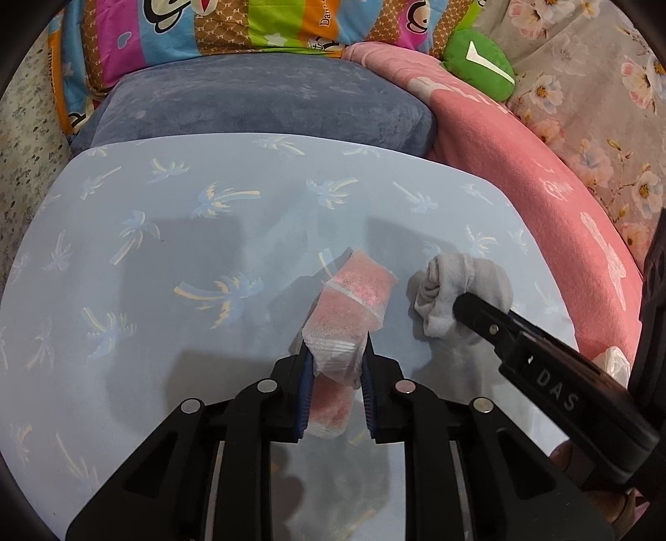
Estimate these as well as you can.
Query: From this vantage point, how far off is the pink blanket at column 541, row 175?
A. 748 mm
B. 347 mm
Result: B
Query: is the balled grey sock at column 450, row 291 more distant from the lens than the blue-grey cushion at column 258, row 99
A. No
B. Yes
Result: A
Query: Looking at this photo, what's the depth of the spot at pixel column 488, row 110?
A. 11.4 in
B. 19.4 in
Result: B
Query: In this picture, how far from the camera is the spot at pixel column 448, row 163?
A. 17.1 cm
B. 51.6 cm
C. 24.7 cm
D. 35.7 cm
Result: B
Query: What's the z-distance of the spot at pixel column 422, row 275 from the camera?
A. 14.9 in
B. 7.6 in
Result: B
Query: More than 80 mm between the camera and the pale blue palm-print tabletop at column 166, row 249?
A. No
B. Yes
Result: B
